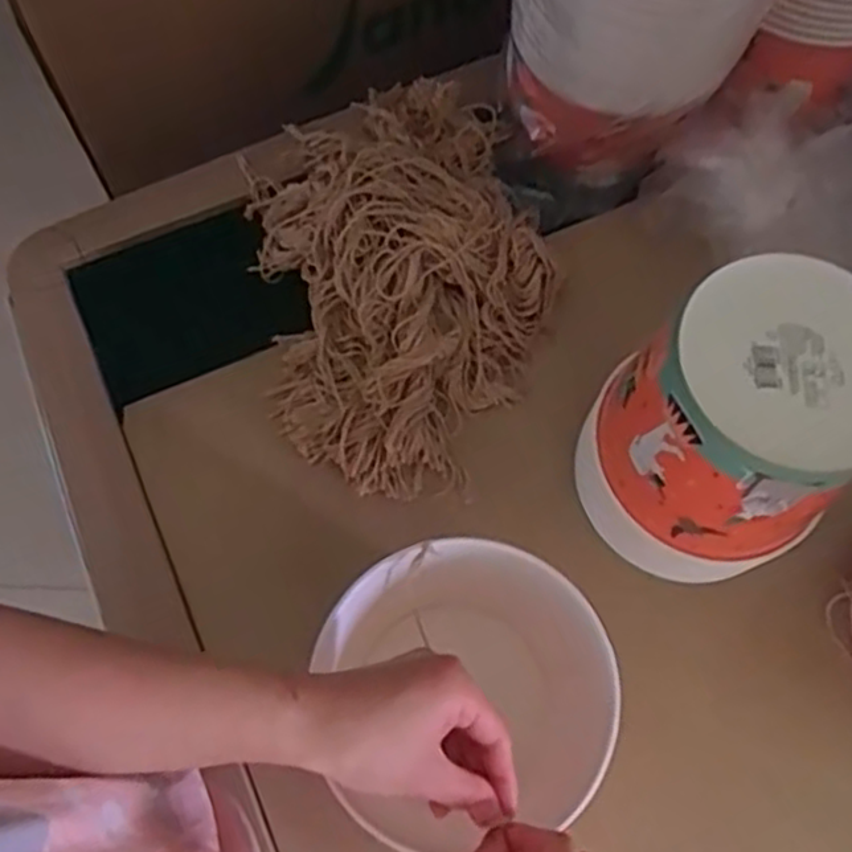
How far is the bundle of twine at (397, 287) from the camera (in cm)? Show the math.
Edge pixels: (397, 86), (397, 497)
Actual size ≈ 31.1 cm
Size in pixels = 497 - 86 = 411 px
Focal length ≈ 850 px
Distance from the camera = focal length · actual size / size in pixels = 850 · 31.1 / 411 = 64.3 cm
